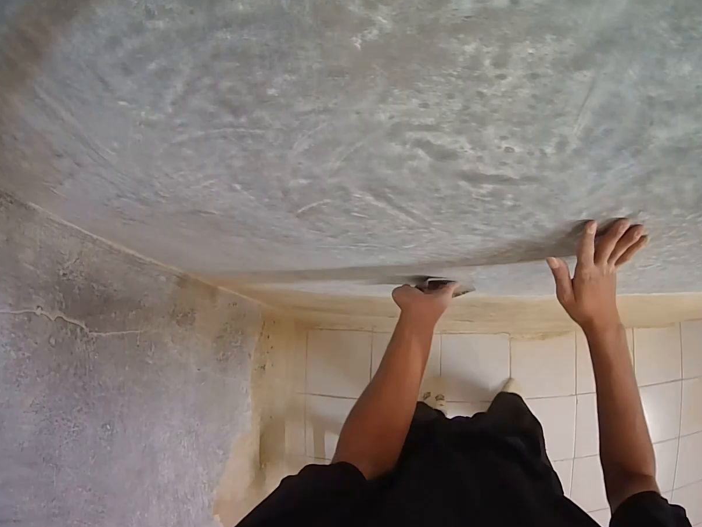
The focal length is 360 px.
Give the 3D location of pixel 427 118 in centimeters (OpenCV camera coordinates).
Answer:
(4.2, -8.6, 19.6)

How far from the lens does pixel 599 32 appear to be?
102mm

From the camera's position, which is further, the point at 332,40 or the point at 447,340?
the point at 447,340

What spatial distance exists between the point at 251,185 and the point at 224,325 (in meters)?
0.887

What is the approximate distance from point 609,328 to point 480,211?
0.230 m

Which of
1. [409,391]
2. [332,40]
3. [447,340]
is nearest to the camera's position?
[332,40]

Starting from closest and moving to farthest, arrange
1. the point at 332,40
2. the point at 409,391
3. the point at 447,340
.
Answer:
1. the point at 332,40
2. the point at 409,391
3. the point at 447,340

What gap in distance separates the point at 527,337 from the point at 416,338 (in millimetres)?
1140

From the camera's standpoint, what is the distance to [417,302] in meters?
0.545

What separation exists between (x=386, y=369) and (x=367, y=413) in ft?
0.243

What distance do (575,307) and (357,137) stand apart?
0.325m

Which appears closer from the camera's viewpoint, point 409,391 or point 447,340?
point 409,391

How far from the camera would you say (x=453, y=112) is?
0.186 meters

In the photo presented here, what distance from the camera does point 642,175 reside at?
19.4 centimetres

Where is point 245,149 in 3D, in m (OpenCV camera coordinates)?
(-0.084, -0.085, 0.257)

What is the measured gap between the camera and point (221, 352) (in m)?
1.096

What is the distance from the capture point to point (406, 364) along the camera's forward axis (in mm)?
502

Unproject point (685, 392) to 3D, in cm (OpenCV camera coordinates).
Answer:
(158.2, 67.1, 108.0)

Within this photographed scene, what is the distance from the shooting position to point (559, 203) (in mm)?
270

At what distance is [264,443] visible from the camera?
130.3 centimetres

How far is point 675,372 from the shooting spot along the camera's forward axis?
1137 mm

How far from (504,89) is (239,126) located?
171 mm
